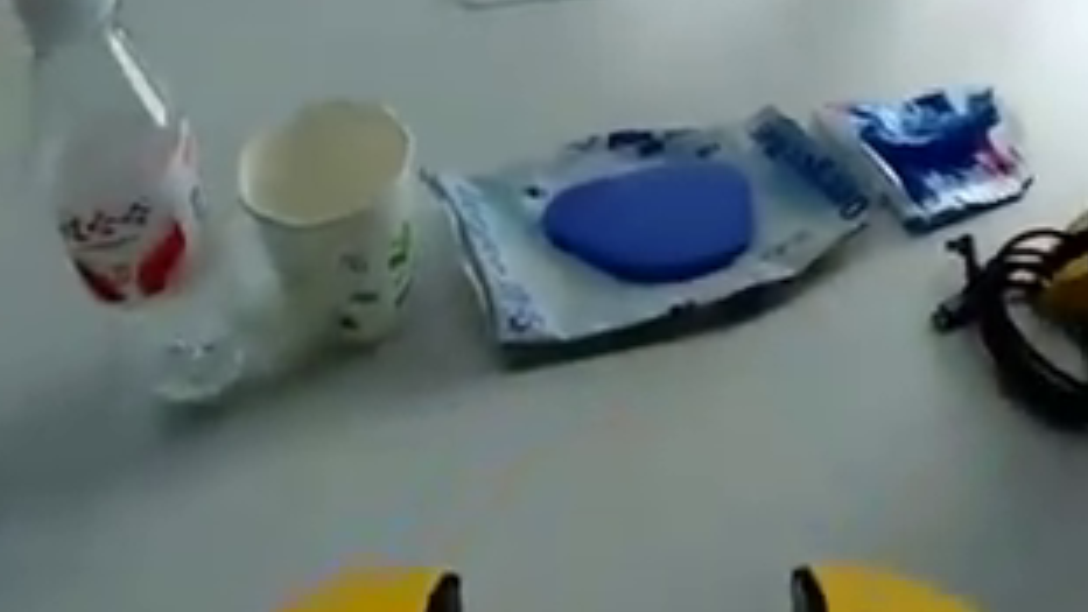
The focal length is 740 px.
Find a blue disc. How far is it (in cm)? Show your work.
Position in the image: (655, 222)
Endpoints: (544, 222), (753, 222)
Span in the image = 753 − 544 = 209 px
Real span ≈ 10.2 cm
Depth = focal length × real span ÷ span in the image = 740 × 10.2 ÷ 209 = 36.1 cm
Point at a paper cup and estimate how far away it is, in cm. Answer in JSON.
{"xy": [330, 173], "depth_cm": 28.3}
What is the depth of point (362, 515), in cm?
23.7
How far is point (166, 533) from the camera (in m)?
0.215
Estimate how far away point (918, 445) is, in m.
0.286
